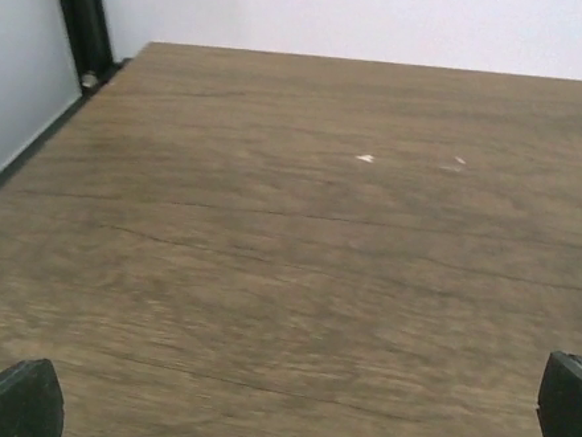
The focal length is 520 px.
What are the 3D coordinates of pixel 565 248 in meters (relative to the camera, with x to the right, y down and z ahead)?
(0.148, 0.016, 0.277)

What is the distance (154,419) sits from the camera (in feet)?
0.656

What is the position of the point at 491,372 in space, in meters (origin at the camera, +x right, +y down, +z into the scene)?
(0.084, 0.065, 0.218)

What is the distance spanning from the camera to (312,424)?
7.83 inches

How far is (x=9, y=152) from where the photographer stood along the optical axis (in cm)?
41.0

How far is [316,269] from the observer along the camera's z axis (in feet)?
0.863

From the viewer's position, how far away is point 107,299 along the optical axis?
0.806 feet

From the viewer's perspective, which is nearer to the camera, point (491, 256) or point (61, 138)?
point (491, 256)

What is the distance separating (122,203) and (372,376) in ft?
0.572

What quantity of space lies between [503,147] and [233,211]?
19.5 cm

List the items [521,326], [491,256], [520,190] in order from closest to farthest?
[521,326] → [491,256] → [520,190]

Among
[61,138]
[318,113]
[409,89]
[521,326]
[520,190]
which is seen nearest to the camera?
[521,326]

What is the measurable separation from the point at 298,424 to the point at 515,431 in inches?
3.27

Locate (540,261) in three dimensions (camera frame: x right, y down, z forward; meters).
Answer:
(0.131, 0.022, 0.270)

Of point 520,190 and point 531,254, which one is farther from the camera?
point 520,190

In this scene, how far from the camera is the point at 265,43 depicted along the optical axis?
477 mm

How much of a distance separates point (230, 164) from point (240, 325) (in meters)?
0.129

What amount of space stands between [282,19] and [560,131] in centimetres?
25.1

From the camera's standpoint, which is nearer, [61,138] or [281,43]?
[61,138]

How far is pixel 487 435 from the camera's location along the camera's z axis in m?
0.197

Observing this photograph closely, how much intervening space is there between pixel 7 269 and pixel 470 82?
374 millimetres

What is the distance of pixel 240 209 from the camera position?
298 millimetres

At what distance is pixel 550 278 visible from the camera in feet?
0.854
